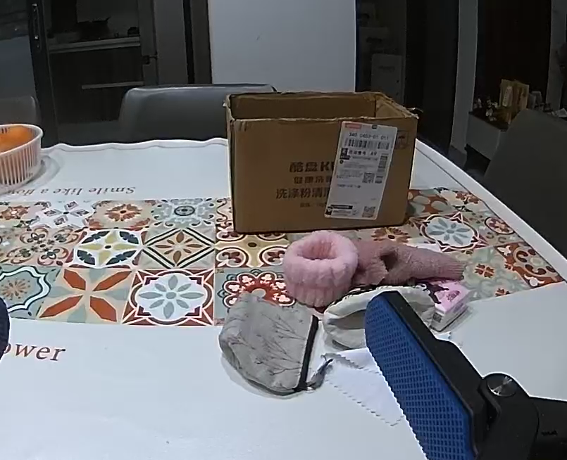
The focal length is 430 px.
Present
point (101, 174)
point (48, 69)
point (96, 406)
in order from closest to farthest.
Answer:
point (96, 406), point (101, 174), point (48, 69)

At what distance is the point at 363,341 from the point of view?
37.0 cm

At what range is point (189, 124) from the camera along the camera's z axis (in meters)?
0.910

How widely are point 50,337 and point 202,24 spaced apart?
1.449 metres

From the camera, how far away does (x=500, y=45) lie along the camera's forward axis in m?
2.385

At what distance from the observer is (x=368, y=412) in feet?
1.040

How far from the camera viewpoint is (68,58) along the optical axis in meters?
3.099

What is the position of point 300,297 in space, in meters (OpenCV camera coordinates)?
(0.018, 0.066, 0.427)

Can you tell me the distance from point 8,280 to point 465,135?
2.886m

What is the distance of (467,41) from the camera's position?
8.245 feet

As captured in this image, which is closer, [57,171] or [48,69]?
[57,171]

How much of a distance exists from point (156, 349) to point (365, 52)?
3826 mm

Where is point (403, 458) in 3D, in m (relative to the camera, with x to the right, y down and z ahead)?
(0.096, 0.167, 0.278)

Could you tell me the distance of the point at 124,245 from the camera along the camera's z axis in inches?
20.26

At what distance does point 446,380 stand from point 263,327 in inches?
11.68

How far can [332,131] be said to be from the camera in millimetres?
495

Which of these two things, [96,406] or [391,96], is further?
[391,96]

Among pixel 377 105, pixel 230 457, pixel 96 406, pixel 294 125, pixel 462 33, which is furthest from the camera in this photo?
pixel 462 33

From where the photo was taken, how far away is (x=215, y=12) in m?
1.475

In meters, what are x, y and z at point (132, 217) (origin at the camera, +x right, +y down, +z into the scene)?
(-0.209, -0.015, 0.578)

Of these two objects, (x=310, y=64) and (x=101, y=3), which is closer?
(x=310, y=64)

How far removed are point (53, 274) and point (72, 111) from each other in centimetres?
344.2

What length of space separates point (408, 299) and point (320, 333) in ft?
0.283
